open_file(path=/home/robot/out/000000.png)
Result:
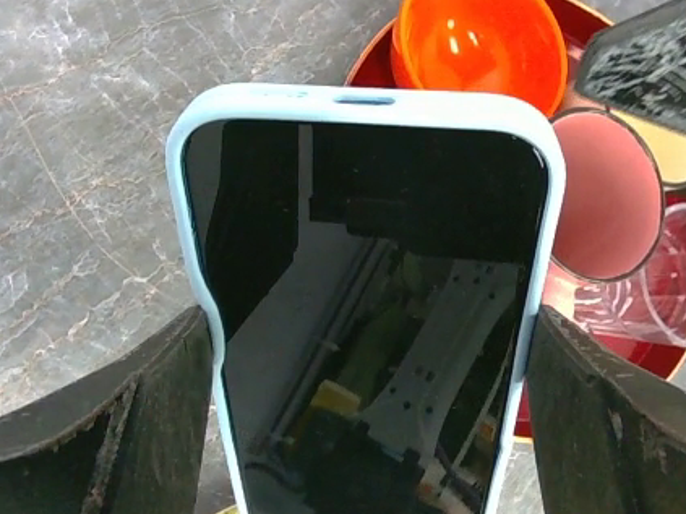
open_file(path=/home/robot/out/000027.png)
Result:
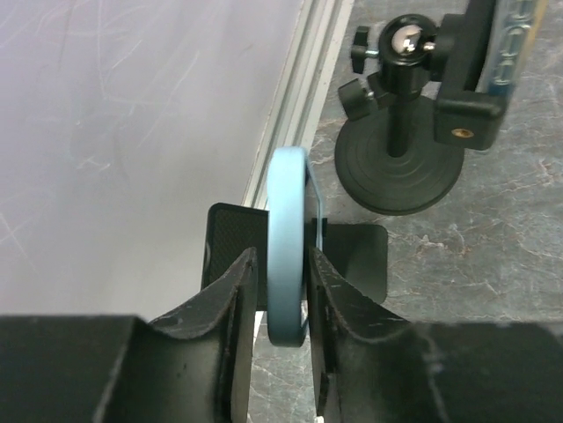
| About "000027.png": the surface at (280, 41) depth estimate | 39 centimetres. |
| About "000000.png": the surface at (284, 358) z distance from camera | 15 centimetres. |
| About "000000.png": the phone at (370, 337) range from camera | 14 centimetres. |
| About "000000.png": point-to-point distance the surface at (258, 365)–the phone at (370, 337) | 3 centimetres. |
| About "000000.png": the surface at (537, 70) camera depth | 38 centimetres. |
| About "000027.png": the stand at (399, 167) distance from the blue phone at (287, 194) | 20 centimetres. |
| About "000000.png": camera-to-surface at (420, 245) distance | 13 centimetres. |
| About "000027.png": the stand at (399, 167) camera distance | 30 centimetres. |
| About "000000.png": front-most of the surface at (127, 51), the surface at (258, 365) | The surface at (258, 365). |
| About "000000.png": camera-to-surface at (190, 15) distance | 37 centimetres. |
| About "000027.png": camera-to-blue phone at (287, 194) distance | 12 centimetres. |
